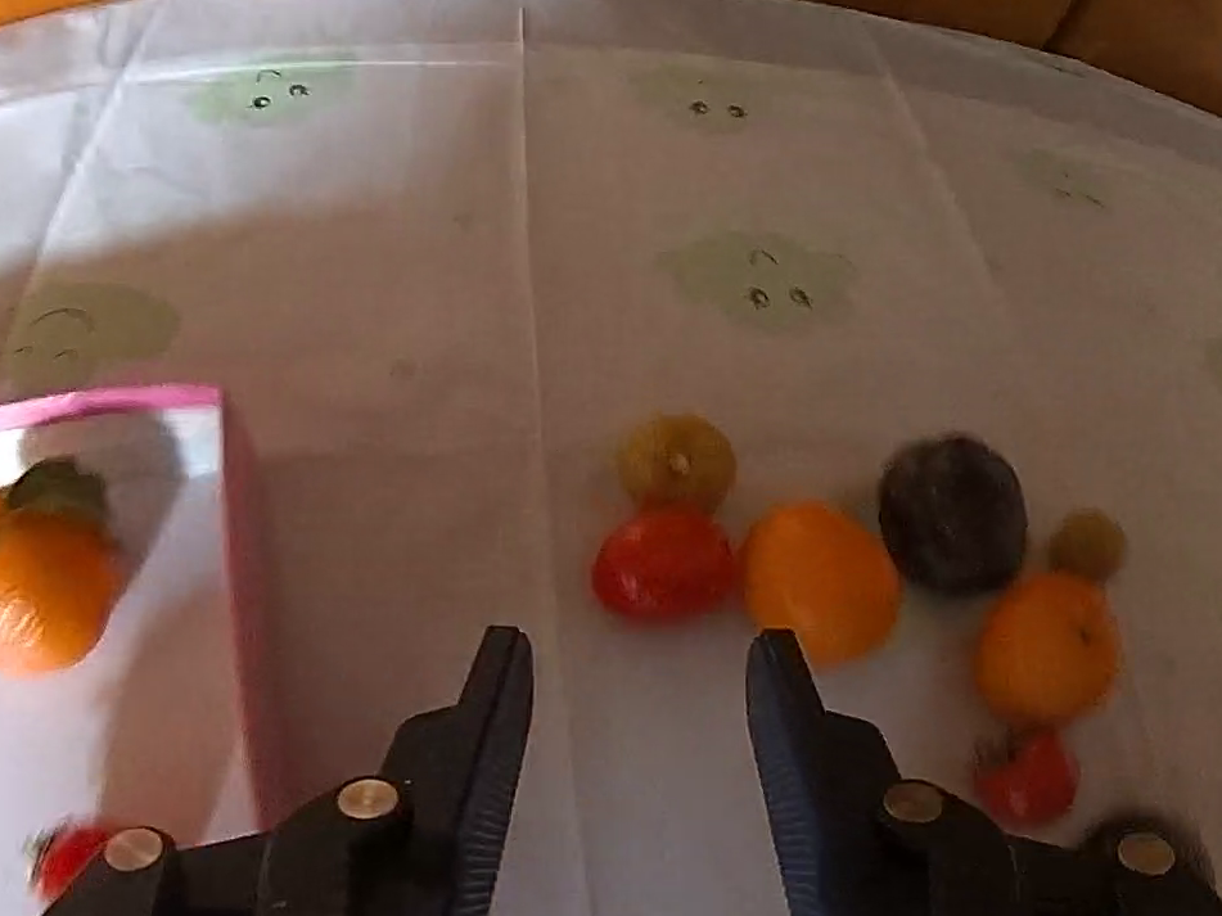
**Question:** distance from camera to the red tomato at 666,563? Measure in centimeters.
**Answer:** Around 16.9 centimeters.

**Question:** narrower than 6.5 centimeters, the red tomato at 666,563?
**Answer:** yes

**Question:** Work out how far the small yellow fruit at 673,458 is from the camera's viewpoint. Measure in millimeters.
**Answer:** 183 millimeters.

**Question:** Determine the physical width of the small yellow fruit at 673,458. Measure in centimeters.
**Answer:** I'd estimate 2.8 centimeters.

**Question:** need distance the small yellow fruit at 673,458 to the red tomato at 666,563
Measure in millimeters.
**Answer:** Approximately 27 millimeters.

